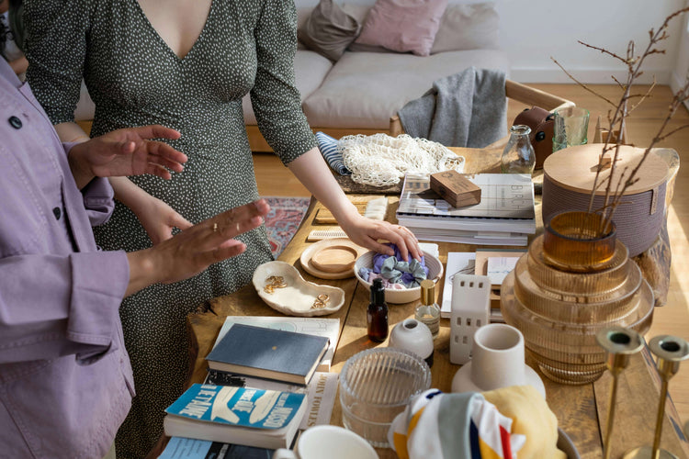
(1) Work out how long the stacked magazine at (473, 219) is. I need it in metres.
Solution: ~0.28 m.
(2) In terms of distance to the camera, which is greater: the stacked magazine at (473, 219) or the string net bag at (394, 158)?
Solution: The string net bag.
